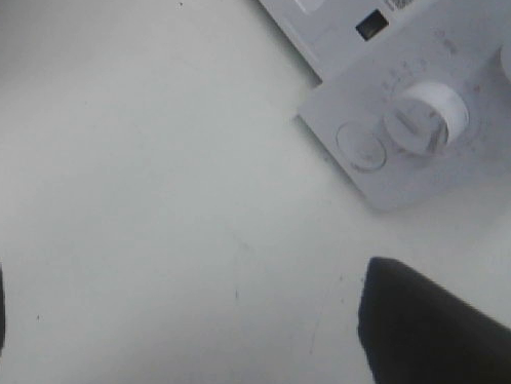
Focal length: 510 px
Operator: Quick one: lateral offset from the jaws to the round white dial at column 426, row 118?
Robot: Right by 12cm
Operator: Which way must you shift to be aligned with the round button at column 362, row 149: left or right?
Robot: Right
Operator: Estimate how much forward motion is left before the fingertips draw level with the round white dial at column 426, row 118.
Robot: About 15cm
